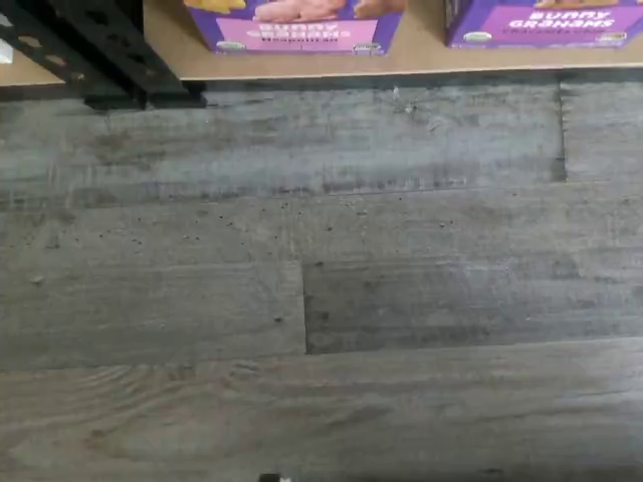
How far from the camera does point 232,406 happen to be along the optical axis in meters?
0.545

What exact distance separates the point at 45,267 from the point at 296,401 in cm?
25.6

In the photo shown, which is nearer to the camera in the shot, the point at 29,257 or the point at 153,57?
the point at 153,57

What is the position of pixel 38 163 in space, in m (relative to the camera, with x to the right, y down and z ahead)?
(-0.263, -0.080, 0.551)

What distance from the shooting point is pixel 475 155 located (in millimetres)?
549

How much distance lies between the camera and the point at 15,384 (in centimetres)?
54.6

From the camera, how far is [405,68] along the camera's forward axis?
48.2 centimetres

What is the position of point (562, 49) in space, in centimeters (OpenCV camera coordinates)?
(18.1, -15.8, 47.7)

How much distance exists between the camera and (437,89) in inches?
21.67

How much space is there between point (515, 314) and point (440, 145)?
0.167 meters

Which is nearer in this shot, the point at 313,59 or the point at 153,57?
the point at 153,57

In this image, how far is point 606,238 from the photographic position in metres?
0.546

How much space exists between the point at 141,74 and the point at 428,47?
0.733ft

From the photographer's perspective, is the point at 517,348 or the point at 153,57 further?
the point at 517,348

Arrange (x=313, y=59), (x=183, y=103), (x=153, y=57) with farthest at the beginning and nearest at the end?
(x=183, y=103), (x=313, y=59), (x=153, y=57)

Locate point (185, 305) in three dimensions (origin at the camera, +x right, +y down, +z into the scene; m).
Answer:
(-0.131, 0.049, 0.547)

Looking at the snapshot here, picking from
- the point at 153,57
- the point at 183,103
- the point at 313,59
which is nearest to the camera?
the point at 153,57

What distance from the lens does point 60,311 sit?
1.796ft

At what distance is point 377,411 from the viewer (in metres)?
0.544

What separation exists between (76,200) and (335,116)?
0.245 m

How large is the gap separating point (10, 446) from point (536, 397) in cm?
47.2

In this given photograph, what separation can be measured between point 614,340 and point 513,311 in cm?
9.2

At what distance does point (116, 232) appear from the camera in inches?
21.62
